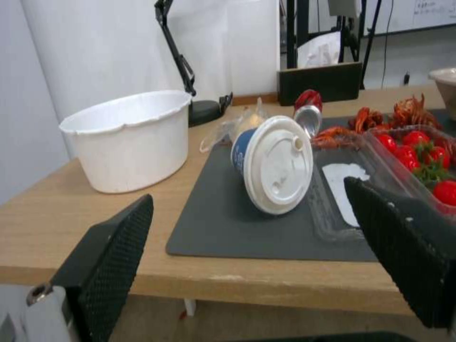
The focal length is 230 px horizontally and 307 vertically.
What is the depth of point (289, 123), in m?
0.272
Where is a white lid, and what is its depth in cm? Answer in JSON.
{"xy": [279, 159], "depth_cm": 26.7}
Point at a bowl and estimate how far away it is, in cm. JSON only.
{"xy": [444, 77], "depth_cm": 43.6}
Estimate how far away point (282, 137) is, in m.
0.265
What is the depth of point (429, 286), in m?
0.069
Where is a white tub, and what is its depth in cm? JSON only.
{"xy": [130, 139], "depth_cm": 35.2}
